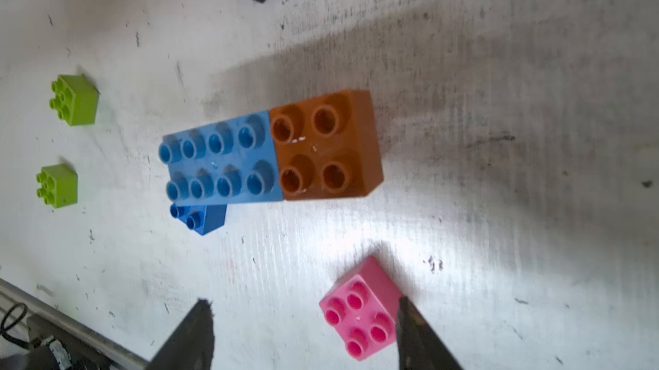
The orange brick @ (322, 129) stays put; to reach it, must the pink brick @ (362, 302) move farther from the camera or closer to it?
closer
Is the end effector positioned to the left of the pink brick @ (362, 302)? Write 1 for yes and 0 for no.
1
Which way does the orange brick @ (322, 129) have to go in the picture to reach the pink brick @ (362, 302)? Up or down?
down
